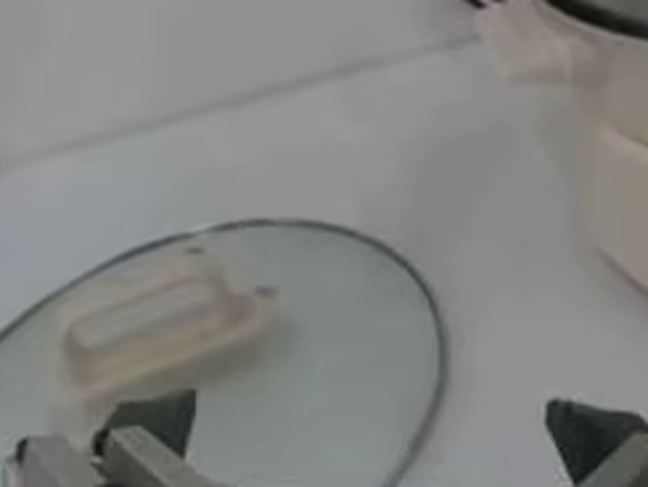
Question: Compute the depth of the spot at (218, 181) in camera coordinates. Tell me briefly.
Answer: 24.5 inches or so.

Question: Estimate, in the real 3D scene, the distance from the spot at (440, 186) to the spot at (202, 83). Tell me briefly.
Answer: Estimated: 10.2 inches.

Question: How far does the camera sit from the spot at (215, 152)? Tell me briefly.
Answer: Close to 26.0 inches.

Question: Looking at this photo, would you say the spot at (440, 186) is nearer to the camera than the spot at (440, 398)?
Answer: No.

